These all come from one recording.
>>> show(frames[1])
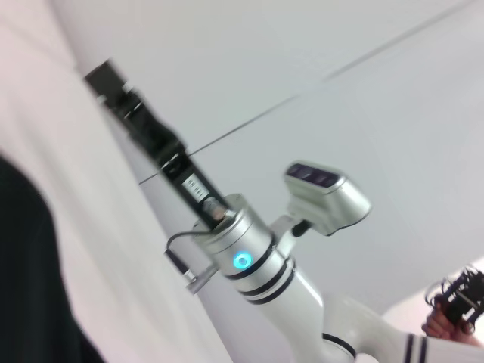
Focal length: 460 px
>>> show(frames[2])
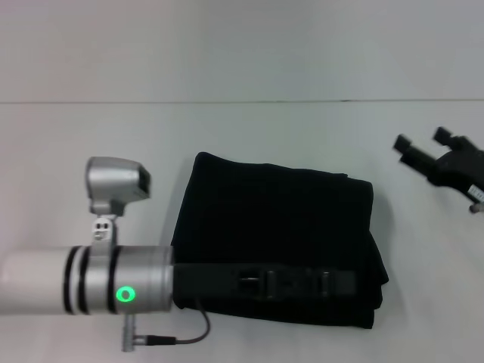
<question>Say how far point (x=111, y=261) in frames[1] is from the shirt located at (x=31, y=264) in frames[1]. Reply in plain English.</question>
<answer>6 inches or so.</answer>
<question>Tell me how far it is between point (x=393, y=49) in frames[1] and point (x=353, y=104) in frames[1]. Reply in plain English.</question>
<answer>Around 4 inches, point to point.</answer>
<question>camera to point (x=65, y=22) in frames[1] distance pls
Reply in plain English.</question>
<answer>Estimated at 29 inches.</answer>
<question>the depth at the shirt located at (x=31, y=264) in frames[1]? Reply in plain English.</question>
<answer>The camera is 13 inches from the shirt located at (x=31, y=264) in frames[1].</answer>
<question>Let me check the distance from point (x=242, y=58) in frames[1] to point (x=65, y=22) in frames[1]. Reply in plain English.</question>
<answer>About 11 inches apart.</answer>
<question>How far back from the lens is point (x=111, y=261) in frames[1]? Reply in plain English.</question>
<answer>19 inches, roughly.</answer>
